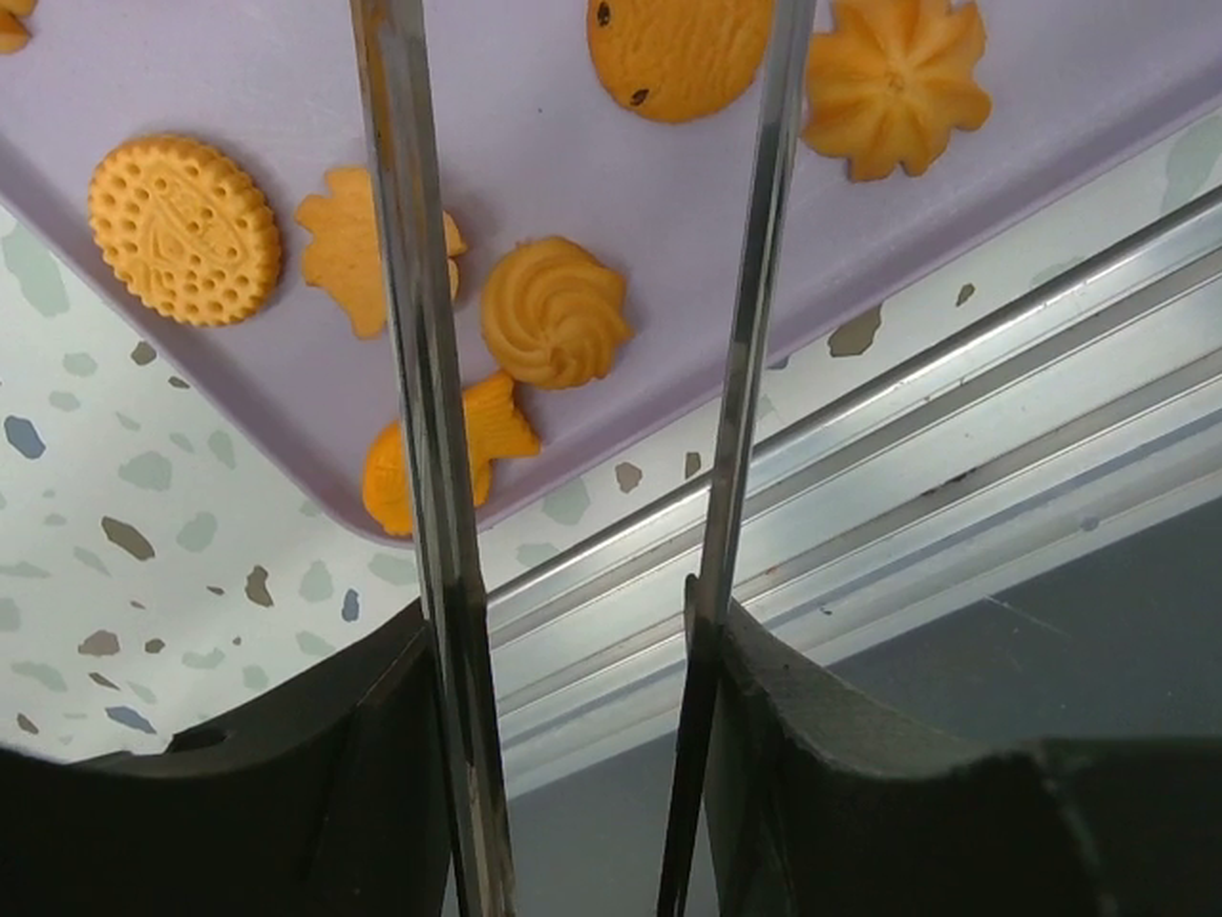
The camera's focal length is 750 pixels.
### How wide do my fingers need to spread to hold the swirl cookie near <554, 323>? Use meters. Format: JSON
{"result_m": 0.04}

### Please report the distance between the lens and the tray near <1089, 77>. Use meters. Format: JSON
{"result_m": 0.17}

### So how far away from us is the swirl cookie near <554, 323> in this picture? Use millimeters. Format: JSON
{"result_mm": 194}

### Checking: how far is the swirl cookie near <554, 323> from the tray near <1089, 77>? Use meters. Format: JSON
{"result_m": 0.14}

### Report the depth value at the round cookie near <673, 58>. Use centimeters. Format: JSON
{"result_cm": 17}

